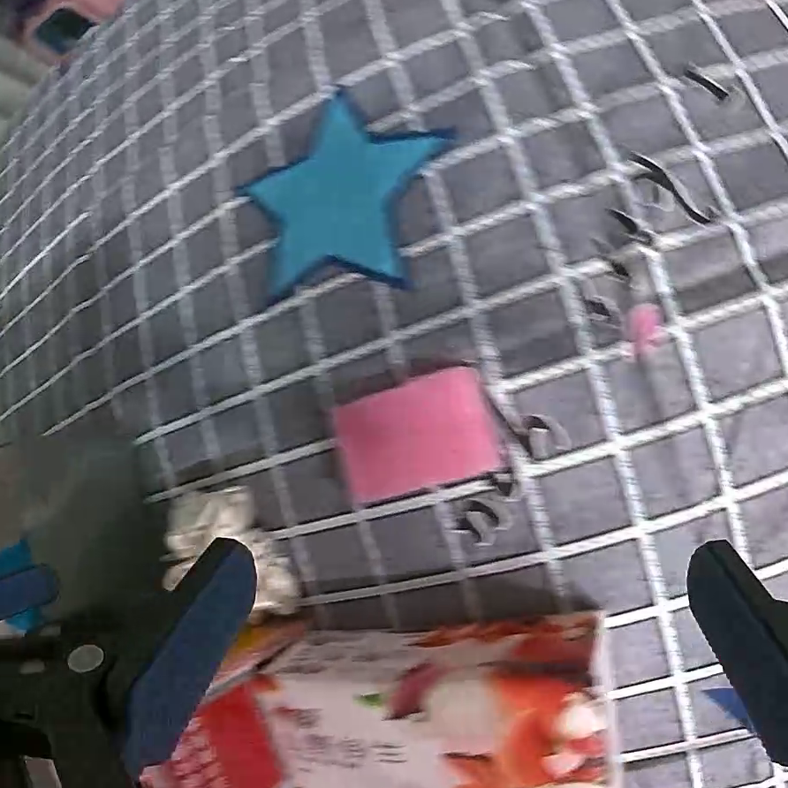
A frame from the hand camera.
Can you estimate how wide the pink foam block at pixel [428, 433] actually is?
about 0.05 m
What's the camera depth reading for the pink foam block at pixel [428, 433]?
about 0.23 m
